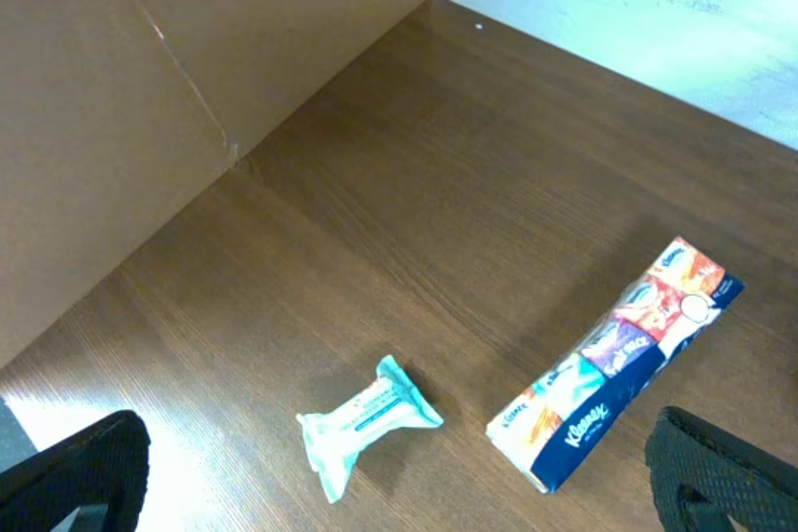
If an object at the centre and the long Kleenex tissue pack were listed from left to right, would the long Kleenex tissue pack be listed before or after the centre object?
After.
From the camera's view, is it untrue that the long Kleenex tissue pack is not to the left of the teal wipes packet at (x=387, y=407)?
No.
